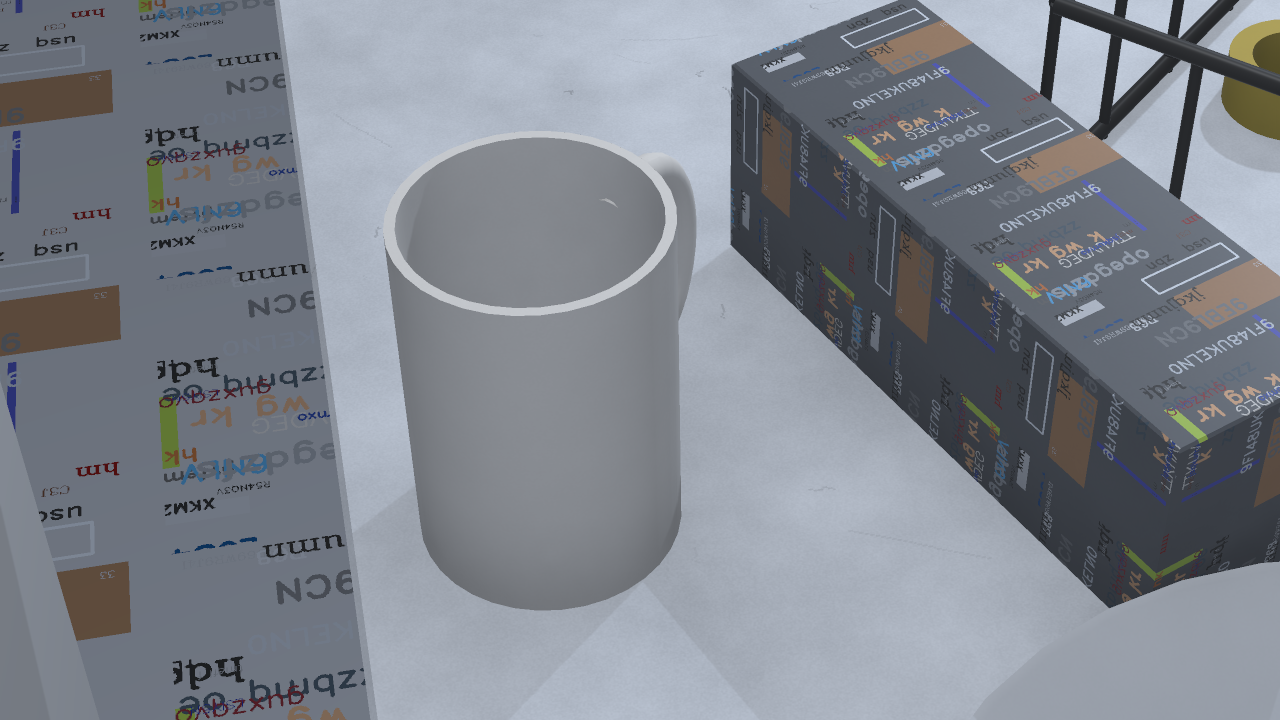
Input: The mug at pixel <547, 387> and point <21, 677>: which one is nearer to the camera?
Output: the mug at pixel <547, 387>
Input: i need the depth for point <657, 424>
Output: 603 mm
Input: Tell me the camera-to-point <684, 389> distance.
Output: 693 mm
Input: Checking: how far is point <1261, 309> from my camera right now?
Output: 604 mm
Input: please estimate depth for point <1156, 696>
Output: 581 mm
